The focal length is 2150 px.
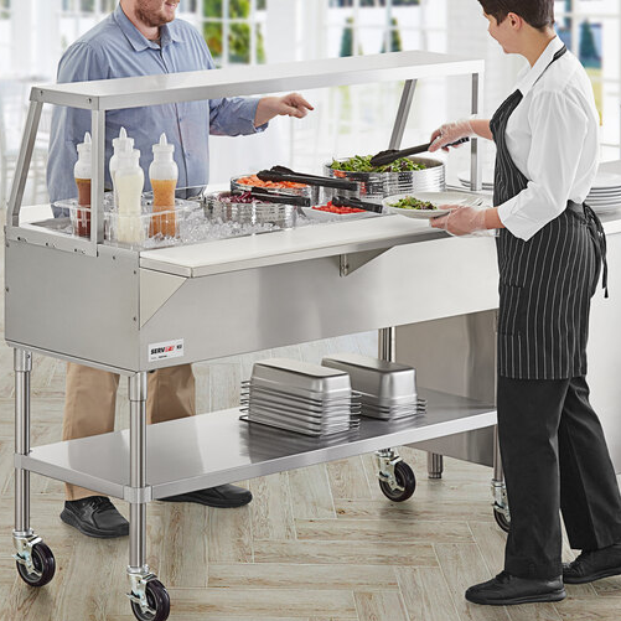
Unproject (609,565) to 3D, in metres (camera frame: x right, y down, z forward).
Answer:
(0.77, 0.65, 5.52)

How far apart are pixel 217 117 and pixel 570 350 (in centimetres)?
176

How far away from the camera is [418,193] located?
226 inches

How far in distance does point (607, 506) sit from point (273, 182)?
122cm

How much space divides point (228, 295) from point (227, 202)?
495mm

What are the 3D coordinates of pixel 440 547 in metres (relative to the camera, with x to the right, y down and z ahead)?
(0.36, 0.65, 5.93)

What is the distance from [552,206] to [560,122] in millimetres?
189

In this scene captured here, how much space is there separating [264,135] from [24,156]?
9.30 metres

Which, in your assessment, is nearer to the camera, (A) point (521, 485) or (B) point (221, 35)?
(A) point (521, 485)

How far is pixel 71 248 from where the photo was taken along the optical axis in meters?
4.95

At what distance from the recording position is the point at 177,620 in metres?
5.16

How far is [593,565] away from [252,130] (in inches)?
68.7

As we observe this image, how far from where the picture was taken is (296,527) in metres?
6.16

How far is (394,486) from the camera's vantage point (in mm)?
6517

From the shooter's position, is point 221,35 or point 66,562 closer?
point 66,562

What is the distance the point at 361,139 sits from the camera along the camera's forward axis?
1674 cm

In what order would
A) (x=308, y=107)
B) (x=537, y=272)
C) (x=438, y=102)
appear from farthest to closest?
(x=438, y=102)
(x=308, y=107)
(x=537, y=272)

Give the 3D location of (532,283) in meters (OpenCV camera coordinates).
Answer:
(0.52, -0.06, 5.03)

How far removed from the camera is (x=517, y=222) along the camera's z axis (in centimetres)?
489

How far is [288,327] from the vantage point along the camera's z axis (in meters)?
5.15

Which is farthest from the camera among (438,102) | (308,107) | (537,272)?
(438,102)

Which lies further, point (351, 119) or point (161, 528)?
point (351, 119)

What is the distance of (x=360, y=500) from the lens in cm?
654
